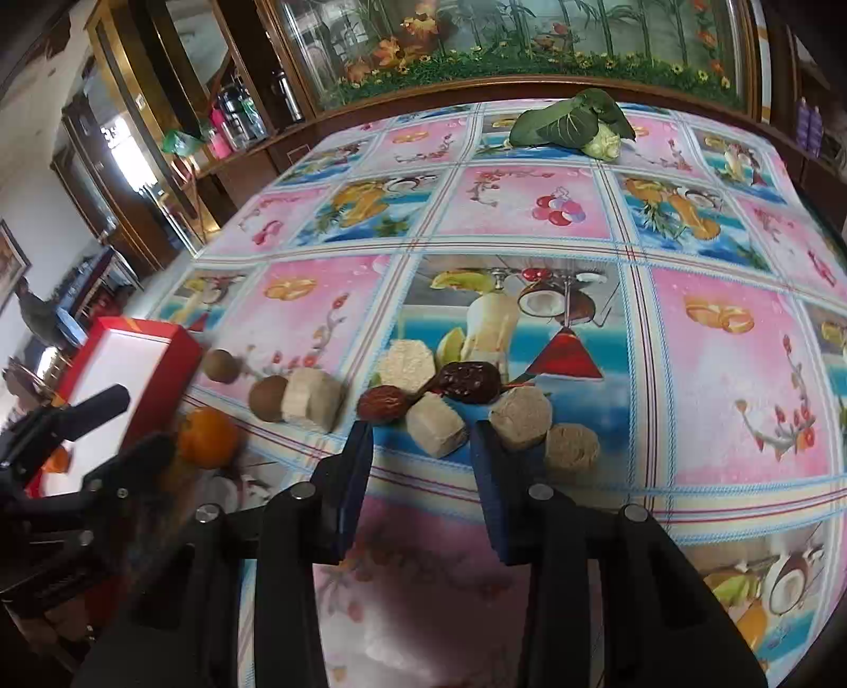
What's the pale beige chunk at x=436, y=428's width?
1.0 inches.
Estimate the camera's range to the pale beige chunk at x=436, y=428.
4.7 inches.
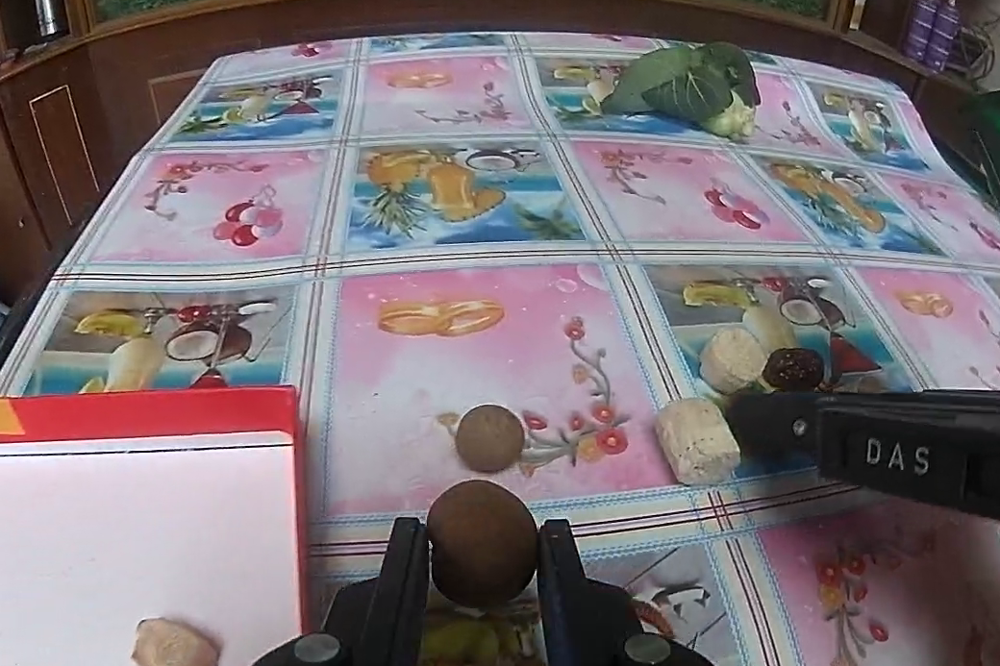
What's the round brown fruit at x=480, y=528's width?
0.8 inches.
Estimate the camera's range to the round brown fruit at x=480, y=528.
4.4 inches.
